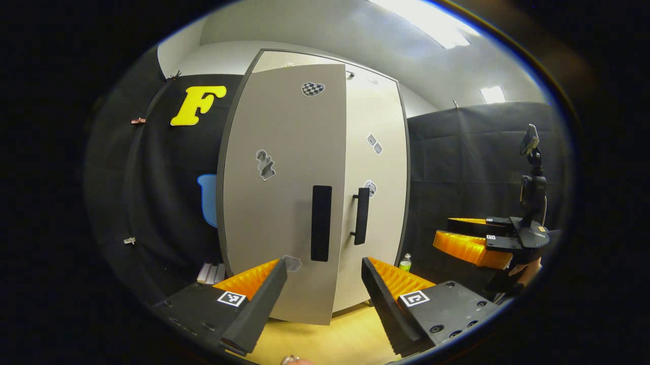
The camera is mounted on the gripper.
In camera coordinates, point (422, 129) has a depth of 107 cm.
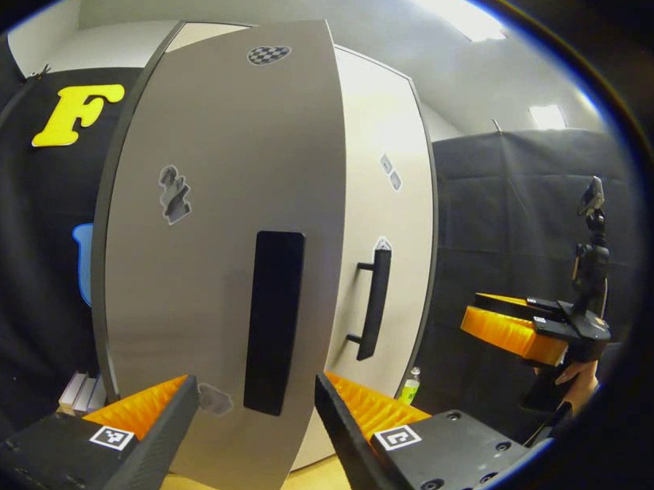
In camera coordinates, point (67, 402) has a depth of 19 cm.
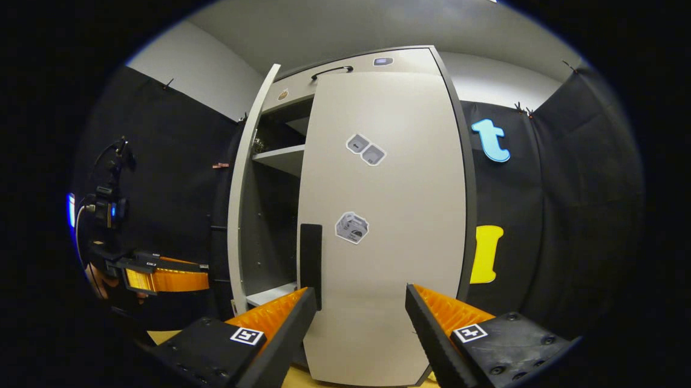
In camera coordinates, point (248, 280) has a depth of 44 cm.
